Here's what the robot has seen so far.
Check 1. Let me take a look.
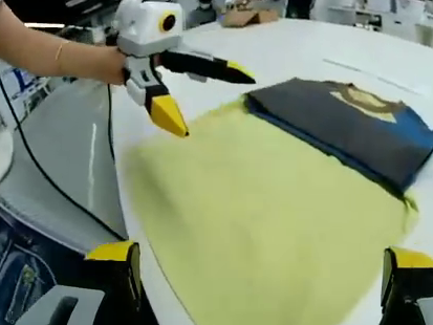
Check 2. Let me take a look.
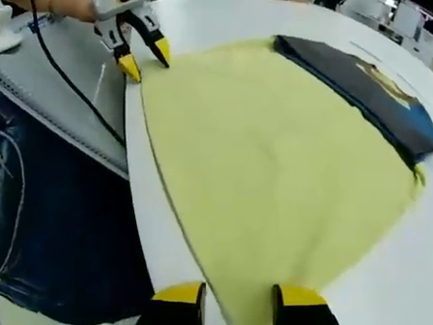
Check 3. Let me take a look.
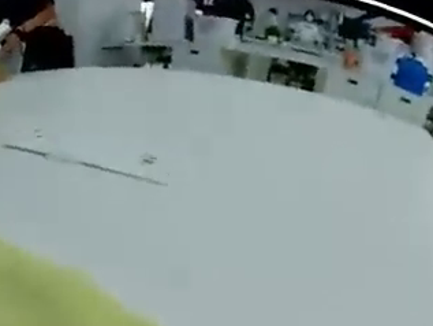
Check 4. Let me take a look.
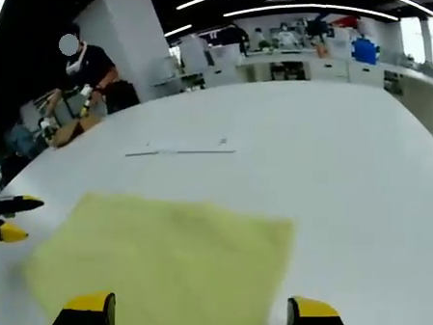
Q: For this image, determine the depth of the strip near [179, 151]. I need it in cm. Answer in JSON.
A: {"value_cm": 40.4}
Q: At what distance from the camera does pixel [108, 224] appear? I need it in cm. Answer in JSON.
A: {"value_cm": 25.2}
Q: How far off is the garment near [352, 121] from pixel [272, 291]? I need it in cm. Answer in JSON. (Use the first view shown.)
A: {"value_cm": 26.5}
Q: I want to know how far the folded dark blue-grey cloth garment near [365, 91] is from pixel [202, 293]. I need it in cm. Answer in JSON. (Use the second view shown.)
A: {"value_cm": 32.2}
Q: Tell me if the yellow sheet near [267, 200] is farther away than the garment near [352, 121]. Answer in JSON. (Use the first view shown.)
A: {"value": false}
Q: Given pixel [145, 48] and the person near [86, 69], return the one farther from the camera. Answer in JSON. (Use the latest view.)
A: {"value": "pixel [145, 48]"}
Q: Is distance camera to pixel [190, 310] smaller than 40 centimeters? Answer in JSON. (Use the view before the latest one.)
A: {"value": true}
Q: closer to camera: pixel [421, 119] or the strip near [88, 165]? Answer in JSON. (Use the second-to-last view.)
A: {"value": "strip near [88, 165]"}
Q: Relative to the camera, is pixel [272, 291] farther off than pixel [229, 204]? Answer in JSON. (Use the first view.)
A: {"value": false}
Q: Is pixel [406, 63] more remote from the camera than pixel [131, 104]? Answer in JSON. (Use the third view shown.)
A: {"value": true}
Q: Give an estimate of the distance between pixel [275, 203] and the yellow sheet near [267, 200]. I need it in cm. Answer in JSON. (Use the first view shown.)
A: {"value_cm": 0.9}
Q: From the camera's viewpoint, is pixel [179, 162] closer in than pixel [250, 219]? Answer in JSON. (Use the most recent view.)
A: {"value": false}
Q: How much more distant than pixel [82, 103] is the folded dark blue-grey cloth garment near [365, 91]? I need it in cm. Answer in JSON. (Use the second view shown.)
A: {"value_cm": 6.4}
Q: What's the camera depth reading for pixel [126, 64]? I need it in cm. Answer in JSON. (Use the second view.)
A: {"value_cm": 23.6}
